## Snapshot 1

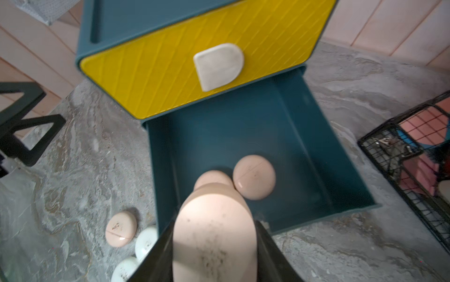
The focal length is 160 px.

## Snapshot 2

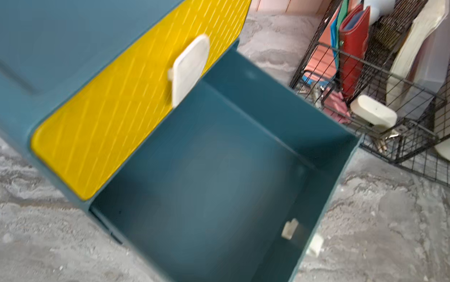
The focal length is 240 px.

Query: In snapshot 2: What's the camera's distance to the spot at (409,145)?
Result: Approximately 41.4 centimetres
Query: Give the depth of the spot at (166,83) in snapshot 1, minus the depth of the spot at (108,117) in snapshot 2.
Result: 2.3 centimetres
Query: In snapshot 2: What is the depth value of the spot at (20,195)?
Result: Approximately 24.9 centimetres
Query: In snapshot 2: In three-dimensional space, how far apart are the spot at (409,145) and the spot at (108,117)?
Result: Approximately 44.7 centimetres
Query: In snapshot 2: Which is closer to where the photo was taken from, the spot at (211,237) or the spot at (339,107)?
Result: The spot at (211,237)
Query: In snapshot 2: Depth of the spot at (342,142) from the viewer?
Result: Approximately 23.8 centimetres
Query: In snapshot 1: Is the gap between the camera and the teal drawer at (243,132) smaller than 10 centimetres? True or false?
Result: False
